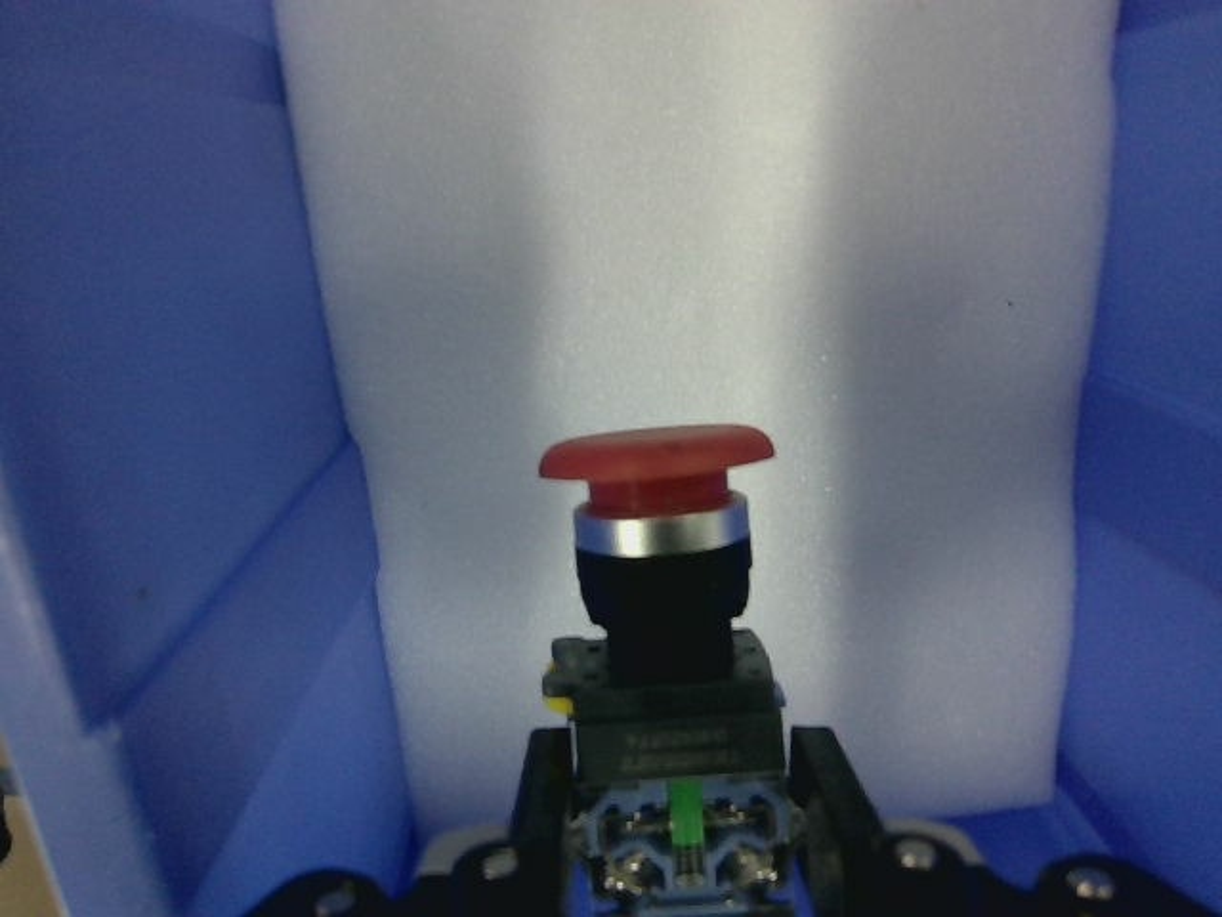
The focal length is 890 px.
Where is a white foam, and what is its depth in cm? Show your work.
Position in the image: (808, 220)
Opposite edges: (348, 415), (1074, 415)
Apparent span = 1074 - 348 = 726 px
True span ≈ 17.0 cm
Distance = focal length × true span / apparent span = 890 × 17.0 / 726 = 20.8 cm
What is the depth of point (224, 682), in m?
0.135
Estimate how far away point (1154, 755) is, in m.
0.200
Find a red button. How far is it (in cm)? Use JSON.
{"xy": [663, 469], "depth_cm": 14.4}
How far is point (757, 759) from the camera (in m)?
0.142
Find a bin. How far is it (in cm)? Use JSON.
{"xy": [197, 711], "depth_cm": 12.6}
